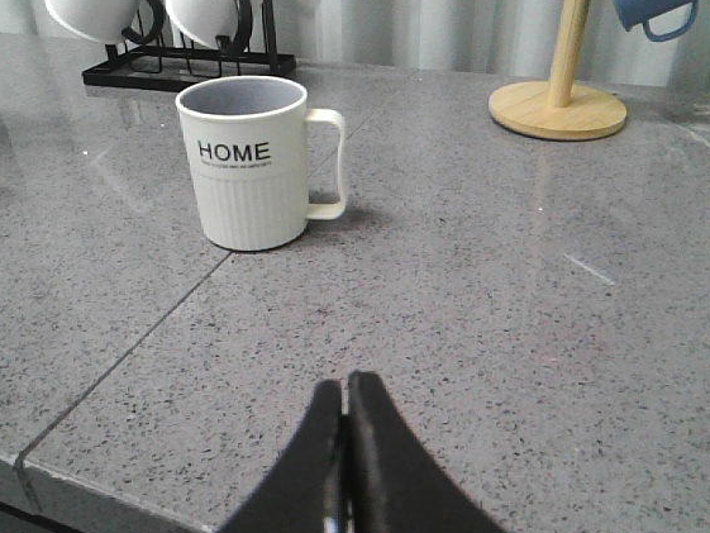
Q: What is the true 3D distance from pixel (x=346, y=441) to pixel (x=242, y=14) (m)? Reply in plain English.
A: Around 0.581m.
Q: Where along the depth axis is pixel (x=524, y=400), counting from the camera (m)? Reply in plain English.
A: Its depth is about 0.306m.
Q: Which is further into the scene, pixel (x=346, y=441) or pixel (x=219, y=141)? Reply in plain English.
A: I think pixel (x=219, y=141).
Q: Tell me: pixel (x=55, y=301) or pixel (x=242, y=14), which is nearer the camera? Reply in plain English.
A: Going with pixel (x=55, y=301).
